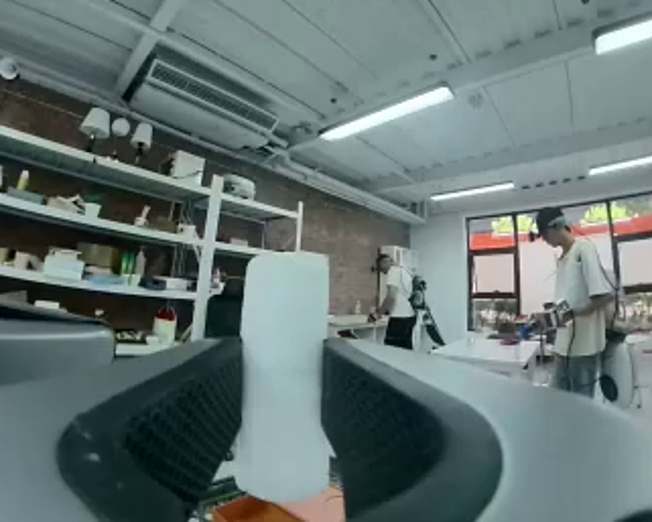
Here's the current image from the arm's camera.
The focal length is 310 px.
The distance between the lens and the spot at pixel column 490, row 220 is 19.0 ft.
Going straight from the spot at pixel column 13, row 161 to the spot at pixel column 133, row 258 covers 4.5 ft.
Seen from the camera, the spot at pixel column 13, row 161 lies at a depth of 5.4 ft.
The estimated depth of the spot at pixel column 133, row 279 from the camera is 6.6 ft.
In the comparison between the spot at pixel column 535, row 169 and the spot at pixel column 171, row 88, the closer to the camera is the spot at pixel column 171, row 88.
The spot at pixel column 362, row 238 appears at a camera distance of 17.7 ft.
